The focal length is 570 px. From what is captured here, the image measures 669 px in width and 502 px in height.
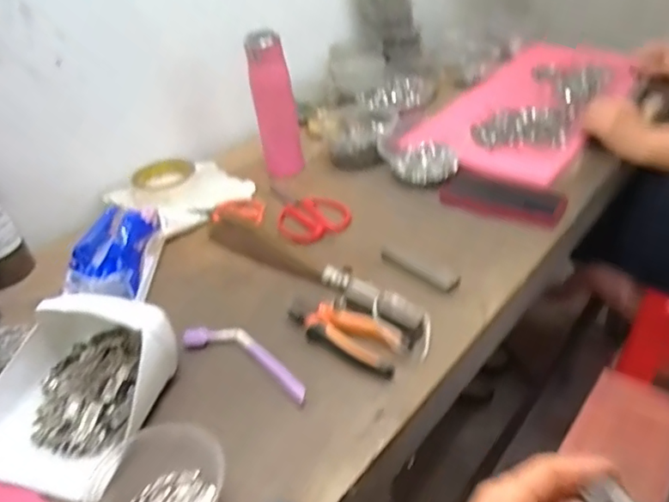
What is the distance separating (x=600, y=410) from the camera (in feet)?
1.809

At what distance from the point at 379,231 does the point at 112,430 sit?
1.309 feet

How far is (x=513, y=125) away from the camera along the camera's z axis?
37.01 inches

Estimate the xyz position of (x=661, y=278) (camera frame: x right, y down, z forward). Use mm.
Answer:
(566, 47, 966)

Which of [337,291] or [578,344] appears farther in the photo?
[578,344]

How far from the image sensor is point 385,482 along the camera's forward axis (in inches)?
21.09

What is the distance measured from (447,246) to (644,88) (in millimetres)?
597

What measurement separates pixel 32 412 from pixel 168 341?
5.50 inches

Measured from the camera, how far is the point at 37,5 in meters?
0.787

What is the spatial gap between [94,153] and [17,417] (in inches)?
20.45

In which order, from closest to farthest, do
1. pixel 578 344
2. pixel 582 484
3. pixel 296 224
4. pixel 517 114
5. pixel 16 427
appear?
1. pixel 582 484
2. pixel 16 427
3. pixel 296 224
4. pixel 517 114
5. pixel 578 344

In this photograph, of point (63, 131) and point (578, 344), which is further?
point (578, 344)

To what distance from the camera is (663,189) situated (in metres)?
0.914

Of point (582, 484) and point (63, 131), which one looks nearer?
point (582, 484)

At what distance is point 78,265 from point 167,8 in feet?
1.900

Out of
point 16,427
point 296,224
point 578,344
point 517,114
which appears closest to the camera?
point 16,427

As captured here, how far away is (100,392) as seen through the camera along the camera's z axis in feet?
1.804

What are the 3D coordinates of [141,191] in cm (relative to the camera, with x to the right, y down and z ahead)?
(-29.6, -9.1, 87.8)

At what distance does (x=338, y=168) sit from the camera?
2.963 feet

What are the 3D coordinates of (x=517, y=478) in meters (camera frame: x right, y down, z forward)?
(0.110, 0.137, 0.339)

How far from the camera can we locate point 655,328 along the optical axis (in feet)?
3.256

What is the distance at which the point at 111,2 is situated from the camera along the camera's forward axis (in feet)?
3.060

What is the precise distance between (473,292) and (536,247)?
0.391 ft
